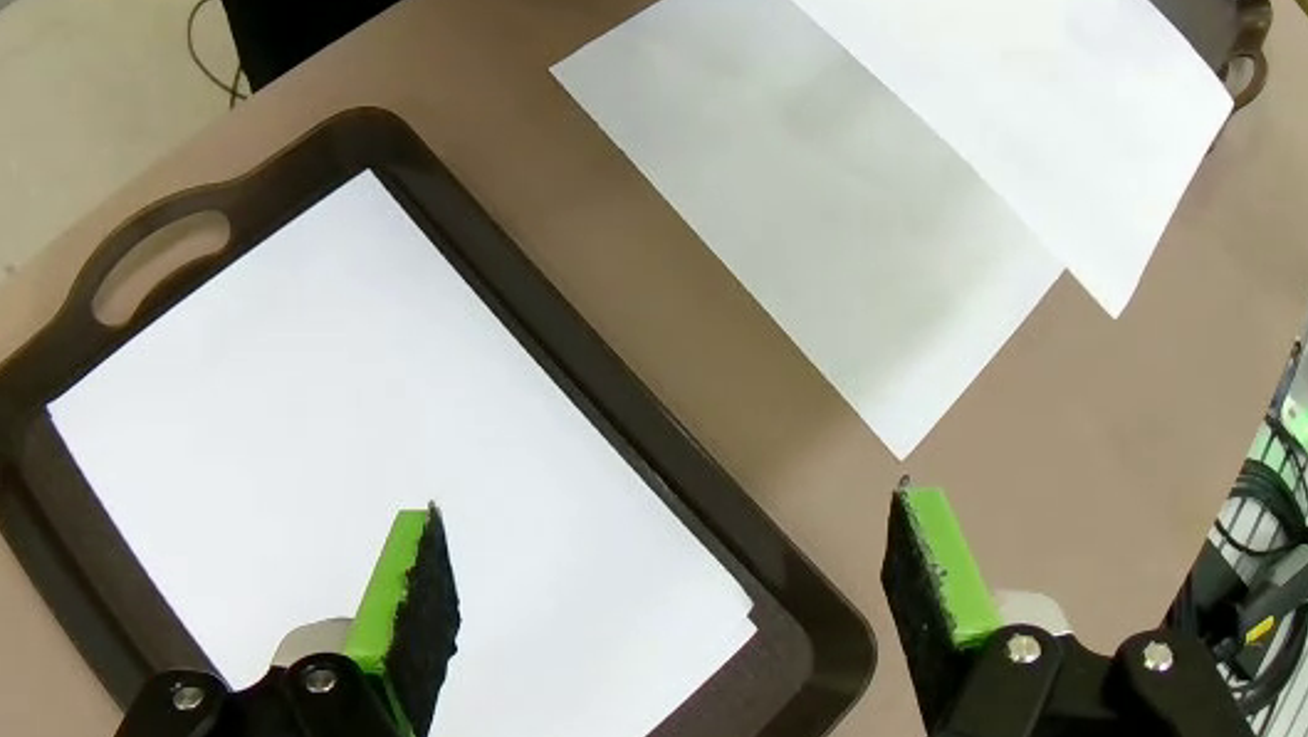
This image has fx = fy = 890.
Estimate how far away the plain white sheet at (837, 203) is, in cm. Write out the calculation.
Actual size ≈ 29.5 cm
Opposite edges: (658, 3), (983, 366)
Apparent size = sqrt((983 - 658)^2 + (366 - 3)^2) = 487 px
Distance from the camera = focal length * actual size / apparent size = 890 * 29.5 / 487 = 53.9 cm
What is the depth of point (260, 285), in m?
0.421
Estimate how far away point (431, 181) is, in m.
0.444
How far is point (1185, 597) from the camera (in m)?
0.614
